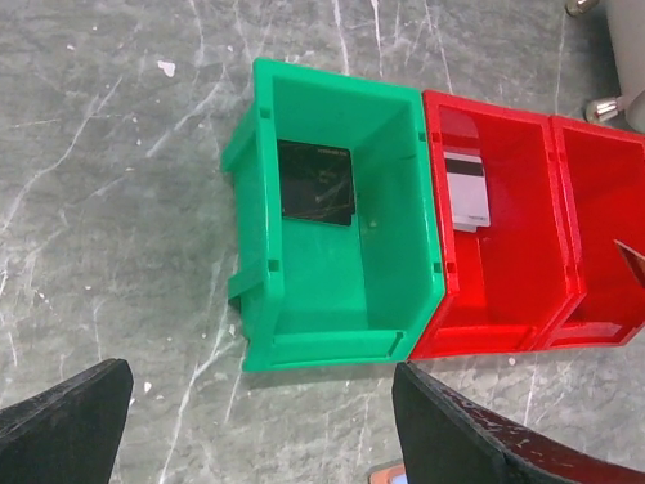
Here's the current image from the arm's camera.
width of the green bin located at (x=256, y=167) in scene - 12.9 cm
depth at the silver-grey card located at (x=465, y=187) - 41.8 cm
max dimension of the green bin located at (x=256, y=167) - 18.5 cm
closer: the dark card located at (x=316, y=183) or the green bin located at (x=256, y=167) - the green bin
